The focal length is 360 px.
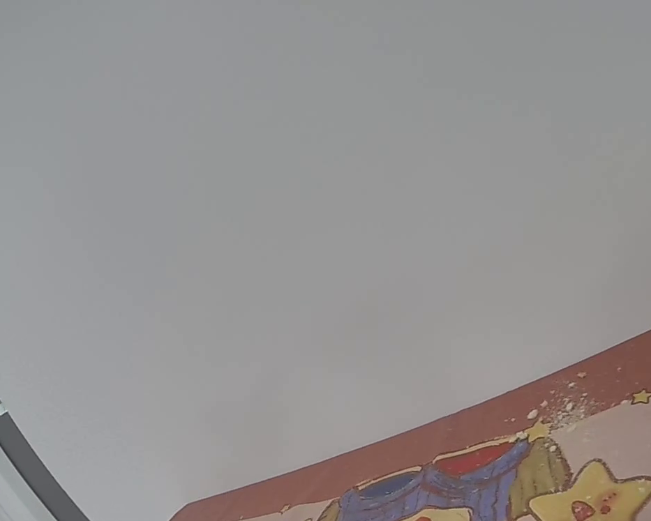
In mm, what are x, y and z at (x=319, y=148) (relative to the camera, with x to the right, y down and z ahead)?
(-7, -118, 387)

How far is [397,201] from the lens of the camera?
0.361 metres

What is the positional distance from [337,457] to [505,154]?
42.8 centimetres

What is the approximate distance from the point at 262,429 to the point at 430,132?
0.460 metres

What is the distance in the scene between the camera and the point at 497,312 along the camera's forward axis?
0.334 m

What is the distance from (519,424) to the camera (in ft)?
0.905

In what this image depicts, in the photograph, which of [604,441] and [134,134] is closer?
[604,441]

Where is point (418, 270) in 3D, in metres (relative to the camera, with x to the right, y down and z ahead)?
(0.094, 0.008, 0.364)

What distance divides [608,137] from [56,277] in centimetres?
91.4

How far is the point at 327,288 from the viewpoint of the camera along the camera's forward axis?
415 millimetres

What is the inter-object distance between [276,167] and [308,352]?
221 millimetres

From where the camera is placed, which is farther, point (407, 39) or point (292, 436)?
point (292, 436)

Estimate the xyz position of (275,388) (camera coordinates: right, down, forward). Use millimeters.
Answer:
(-73, 173, 481)

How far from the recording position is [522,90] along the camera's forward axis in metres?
0.292

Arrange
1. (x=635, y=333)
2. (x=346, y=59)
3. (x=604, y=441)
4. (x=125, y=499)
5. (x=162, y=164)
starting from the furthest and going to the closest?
(x=125, y=499)
(x=162, y=164)
(x=346, y=59)
(x=635, y=333)
(x=604, y=441)

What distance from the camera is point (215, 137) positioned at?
0.442 meters

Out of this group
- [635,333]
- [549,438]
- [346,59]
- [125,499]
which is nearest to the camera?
[549,438]

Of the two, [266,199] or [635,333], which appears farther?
[266,199]

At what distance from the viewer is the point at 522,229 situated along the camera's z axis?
0.312m

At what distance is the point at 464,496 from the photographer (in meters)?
0.232

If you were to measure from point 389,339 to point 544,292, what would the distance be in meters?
0.173

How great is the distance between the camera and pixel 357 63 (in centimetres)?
35.4

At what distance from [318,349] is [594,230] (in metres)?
0.330
